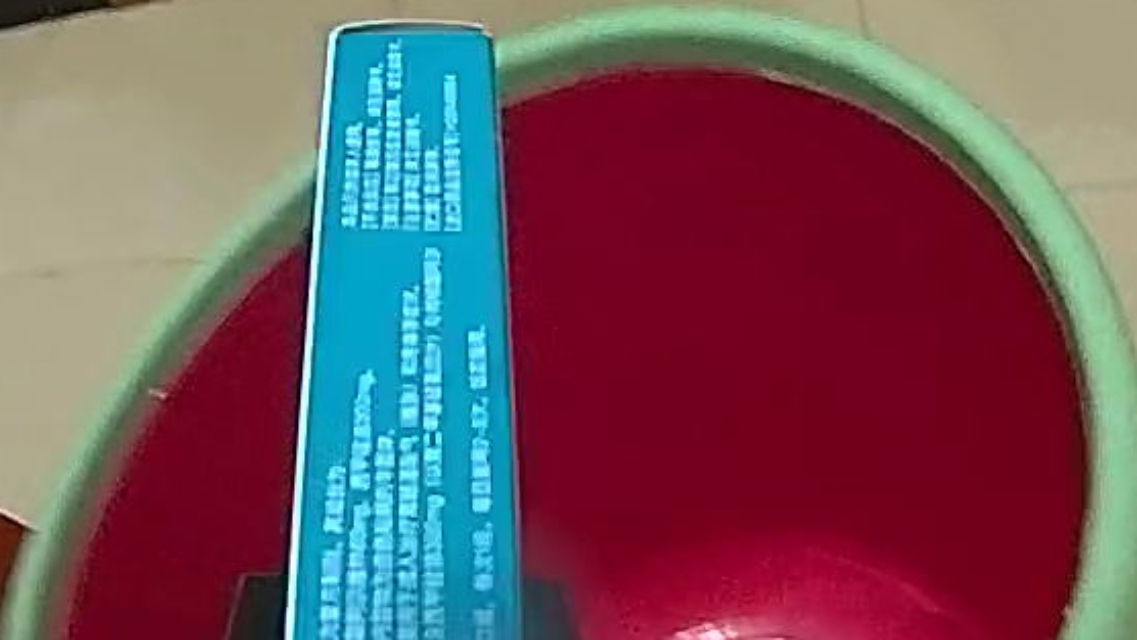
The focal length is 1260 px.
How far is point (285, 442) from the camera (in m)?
0.347
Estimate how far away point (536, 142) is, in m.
0.323
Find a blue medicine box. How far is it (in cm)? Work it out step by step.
Location: (405, 559)
Edges: (297, 461), (514, 461)
Size in the image = 514 − 297 = 217 px
True size ≈ 1.9 cm
Depth = focal length × true size ÷ size in the image = 1260 × 1.9 ÷ 217 = 11.0 cm
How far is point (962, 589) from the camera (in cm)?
38.2
